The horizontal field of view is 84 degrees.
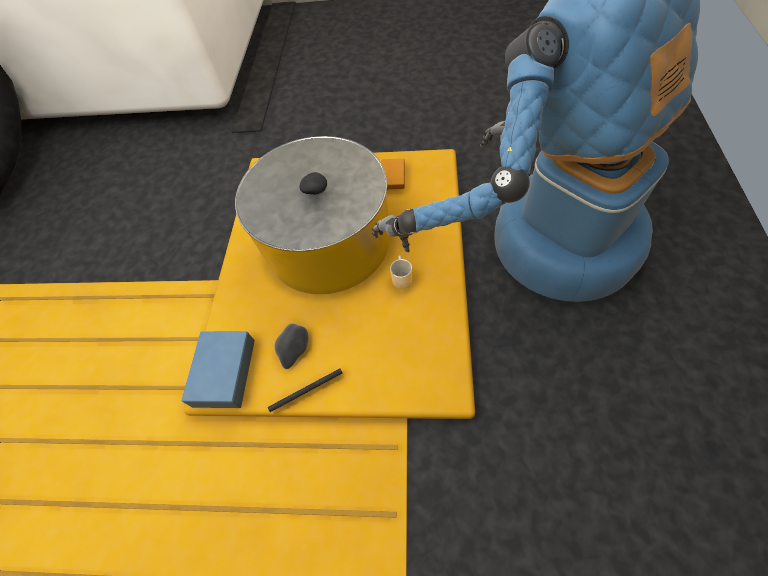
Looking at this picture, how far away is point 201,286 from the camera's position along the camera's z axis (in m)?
1.829

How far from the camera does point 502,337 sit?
159.9 cm

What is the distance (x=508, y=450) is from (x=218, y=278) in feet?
4.408

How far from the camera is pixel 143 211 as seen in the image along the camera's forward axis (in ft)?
6.890

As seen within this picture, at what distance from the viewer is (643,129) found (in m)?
1.104

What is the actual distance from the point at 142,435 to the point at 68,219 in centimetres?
126.6

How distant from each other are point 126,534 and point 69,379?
659 millimetres

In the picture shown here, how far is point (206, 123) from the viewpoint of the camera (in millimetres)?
2412

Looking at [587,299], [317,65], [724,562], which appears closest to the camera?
[724,562]

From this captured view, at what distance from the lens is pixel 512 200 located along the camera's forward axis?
1.048 metres

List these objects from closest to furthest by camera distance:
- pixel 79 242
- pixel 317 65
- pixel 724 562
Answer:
pixel 724 562
pixel 79 242
pixel 317 65

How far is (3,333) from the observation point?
5.887 feet

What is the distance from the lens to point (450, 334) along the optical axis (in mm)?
1570

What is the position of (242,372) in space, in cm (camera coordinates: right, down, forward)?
(-50.1, 29.9, 151.1)

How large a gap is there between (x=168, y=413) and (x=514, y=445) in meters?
1.224

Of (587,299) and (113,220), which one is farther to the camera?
(113,220)

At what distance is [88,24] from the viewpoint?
190.9 cm

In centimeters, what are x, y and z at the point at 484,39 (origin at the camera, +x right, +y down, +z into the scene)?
(61.1, -151.1, 259.5)

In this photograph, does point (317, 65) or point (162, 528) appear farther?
point (317, 65)

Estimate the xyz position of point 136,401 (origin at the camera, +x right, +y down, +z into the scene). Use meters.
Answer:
(-0.921, 0.422, 1.588)

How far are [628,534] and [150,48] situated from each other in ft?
8.814

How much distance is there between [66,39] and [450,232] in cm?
197.9

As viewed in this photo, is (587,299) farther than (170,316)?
No
